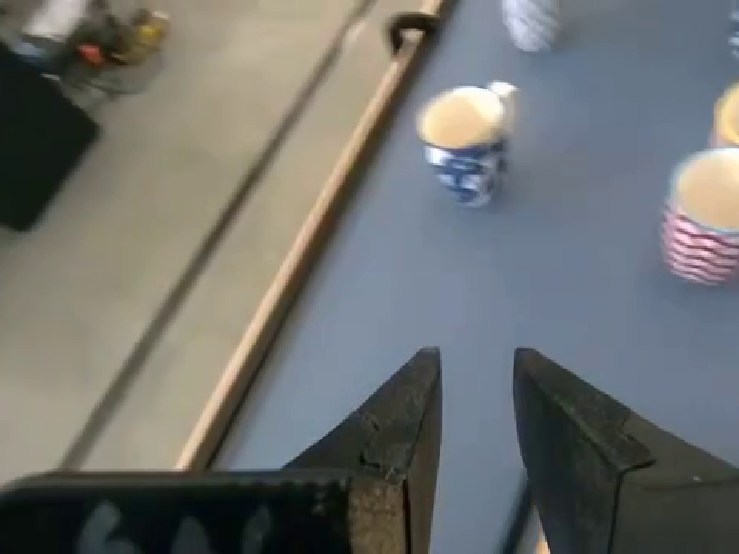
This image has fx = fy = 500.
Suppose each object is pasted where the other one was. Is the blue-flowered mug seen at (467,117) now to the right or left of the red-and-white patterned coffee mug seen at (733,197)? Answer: right
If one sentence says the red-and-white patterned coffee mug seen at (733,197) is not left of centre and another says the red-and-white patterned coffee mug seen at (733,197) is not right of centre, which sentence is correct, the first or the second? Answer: the first
